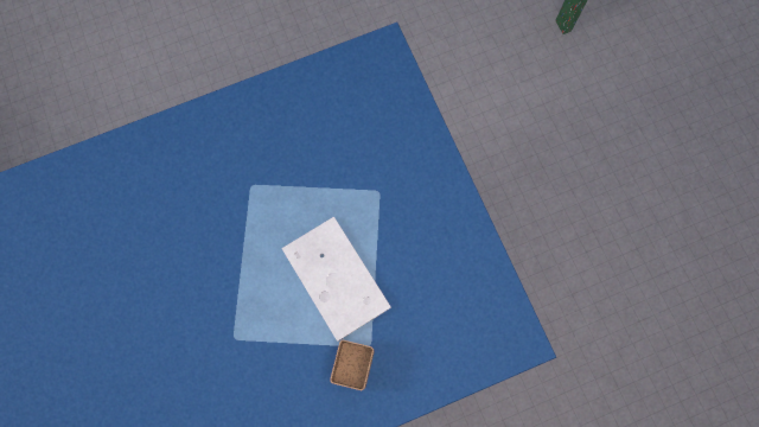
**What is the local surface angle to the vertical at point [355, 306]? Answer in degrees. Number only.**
90

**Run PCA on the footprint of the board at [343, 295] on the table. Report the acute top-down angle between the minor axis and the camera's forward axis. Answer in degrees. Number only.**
58

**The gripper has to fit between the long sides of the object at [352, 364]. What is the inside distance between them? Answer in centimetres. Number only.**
6

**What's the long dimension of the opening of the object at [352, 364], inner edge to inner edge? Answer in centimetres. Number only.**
7

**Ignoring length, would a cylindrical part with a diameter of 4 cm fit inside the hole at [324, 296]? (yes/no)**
no

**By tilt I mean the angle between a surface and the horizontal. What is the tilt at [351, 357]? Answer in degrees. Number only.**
0

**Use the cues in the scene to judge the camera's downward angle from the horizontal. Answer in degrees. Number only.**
75

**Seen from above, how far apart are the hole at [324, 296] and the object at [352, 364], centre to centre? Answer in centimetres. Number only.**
13

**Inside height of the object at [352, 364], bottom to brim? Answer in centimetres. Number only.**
5

